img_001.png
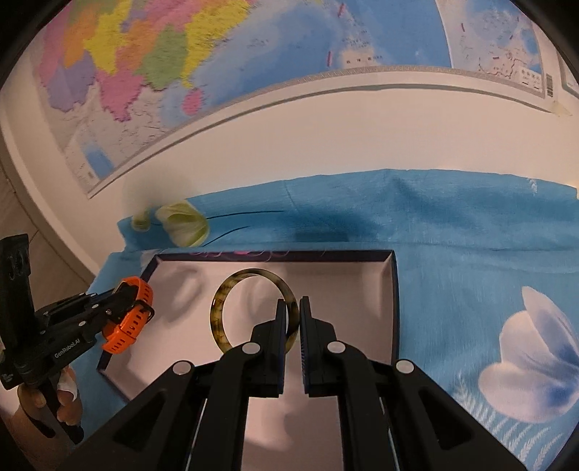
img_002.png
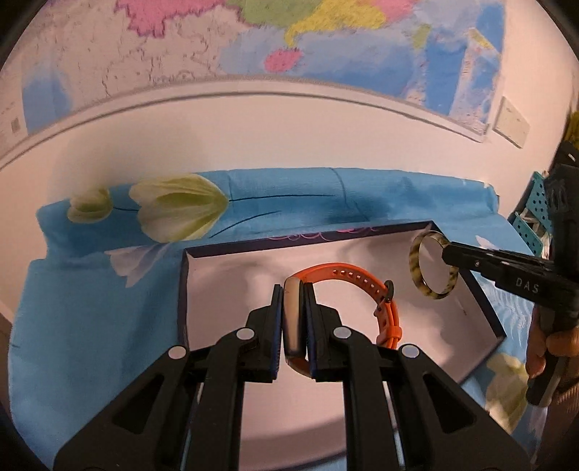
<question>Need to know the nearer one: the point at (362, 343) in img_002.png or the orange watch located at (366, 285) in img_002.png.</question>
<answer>point at (362, 343) in img_002.png</answer>
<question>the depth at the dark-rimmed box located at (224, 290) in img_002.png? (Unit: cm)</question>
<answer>18.9</answer>
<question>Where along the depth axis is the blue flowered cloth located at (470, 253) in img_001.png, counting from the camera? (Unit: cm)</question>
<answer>15.9</answer>
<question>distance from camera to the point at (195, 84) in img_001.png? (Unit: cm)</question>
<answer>18.1</answer>
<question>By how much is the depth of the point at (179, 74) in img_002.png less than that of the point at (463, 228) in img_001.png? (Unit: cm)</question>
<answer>3.2</answer>
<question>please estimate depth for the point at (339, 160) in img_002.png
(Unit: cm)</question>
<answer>28.1</answer>
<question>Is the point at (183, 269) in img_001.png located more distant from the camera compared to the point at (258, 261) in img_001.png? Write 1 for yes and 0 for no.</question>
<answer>1</answer>
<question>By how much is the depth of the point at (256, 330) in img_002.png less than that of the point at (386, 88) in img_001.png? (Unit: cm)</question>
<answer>6.4</answer>
